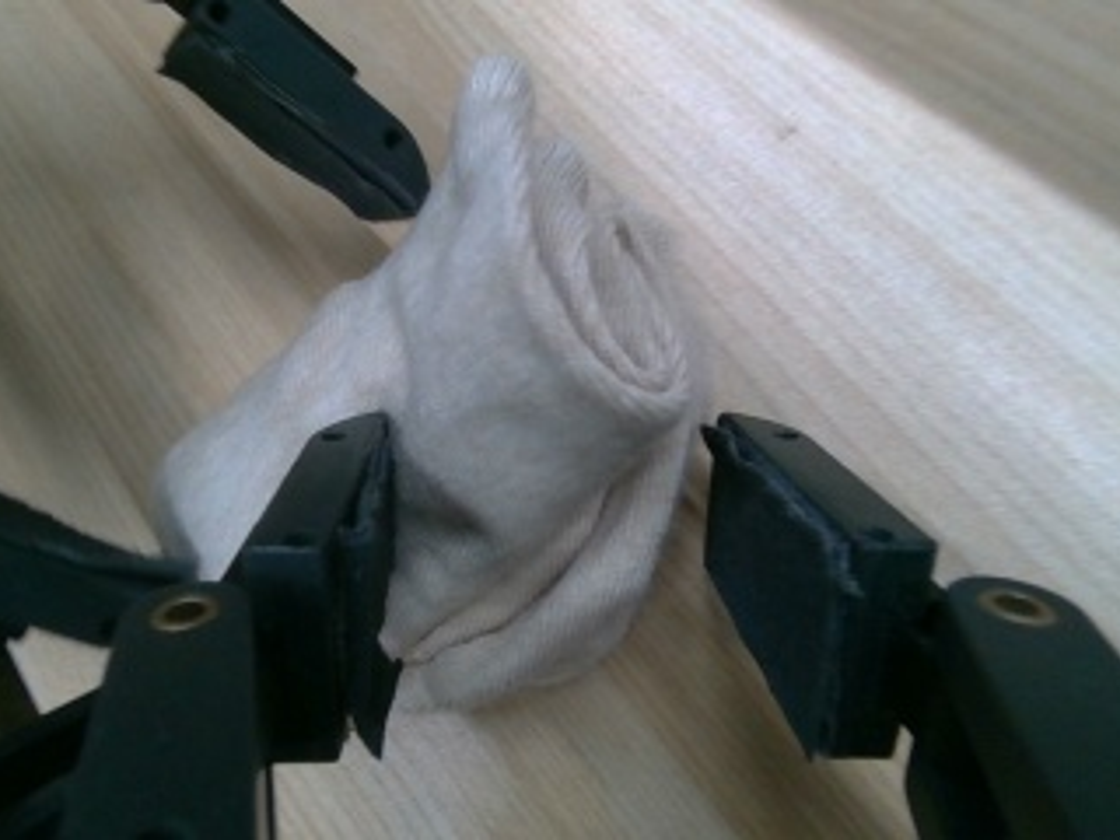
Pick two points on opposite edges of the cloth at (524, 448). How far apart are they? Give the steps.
Actual size: about 5.0 cm
Opposite edges: (329, 294), (655, 552)
Apparent size = sqrt((655 - 329)^2 + (552 - 294)^2) = 416 px
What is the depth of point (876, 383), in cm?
10.8
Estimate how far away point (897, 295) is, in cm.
11.0
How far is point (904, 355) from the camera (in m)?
0.107
